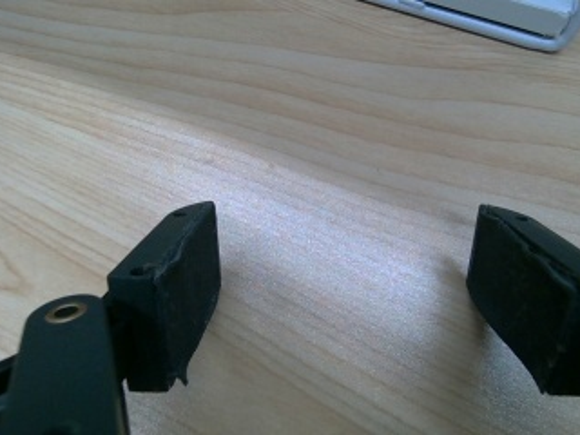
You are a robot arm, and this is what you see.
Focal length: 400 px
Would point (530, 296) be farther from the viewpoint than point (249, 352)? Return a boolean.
false
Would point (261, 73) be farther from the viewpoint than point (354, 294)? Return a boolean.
true
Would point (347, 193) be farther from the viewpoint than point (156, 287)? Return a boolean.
true
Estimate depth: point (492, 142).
0.125m
